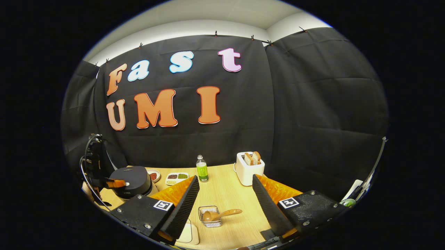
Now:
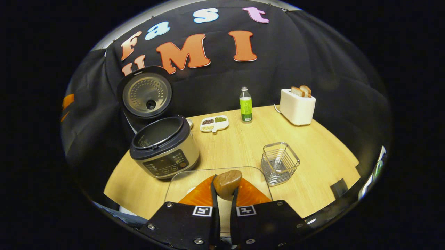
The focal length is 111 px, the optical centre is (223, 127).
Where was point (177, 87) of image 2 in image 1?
[149, 141]
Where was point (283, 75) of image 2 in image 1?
[245, 135]
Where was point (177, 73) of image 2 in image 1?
[149, 128]
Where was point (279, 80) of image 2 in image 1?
[240, 139]
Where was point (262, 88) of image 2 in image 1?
[223, 149]
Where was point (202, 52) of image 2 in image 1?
[171, 112]
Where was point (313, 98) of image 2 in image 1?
[262, 164]
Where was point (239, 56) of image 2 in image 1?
[203, 118]
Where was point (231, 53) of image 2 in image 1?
[197, 114]
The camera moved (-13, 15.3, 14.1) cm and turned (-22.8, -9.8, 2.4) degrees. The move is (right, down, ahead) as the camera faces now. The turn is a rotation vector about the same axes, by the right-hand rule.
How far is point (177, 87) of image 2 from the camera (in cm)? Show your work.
Same point in image 1: (149, 141)
Lens distortion: too large to triangulate
Estimated depth ≈ 68.8 cm
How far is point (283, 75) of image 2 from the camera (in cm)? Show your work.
Same point in image 1: (245, 135)
Lens distortion: too large to triangulate
Estimated depth ≈ 65.6 cm
